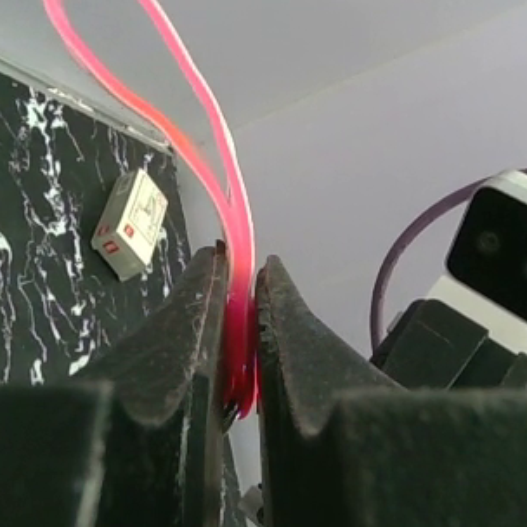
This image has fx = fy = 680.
the small white box at column 129, row 229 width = 2.5 inches.
camera depth of the small white box at column 129, row 229 = 26.6 inches.
